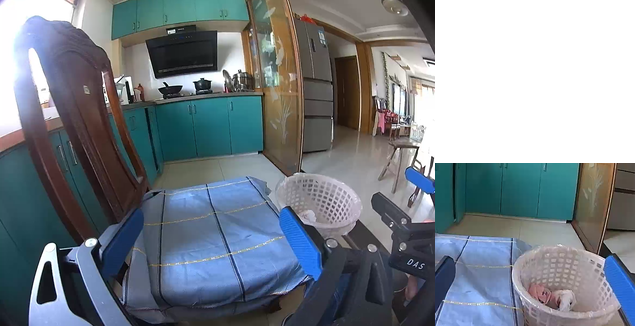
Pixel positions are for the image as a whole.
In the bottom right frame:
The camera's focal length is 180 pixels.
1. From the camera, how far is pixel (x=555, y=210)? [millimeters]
Roughly 2004 mm from the viewpoint.
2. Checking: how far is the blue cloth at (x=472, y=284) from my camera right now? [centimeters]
About 42.2 cm.
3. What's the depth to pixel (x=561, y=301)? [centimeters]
Around 49.7 cm.
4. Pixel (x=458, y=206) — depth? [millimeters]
Estimated at 1687 mm.
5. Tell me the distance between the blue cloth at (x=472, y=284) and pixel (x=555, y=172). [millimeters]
Around 1672 mm, point to point.
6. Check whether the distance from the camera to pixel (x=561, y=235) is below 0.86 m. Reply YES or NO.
NO
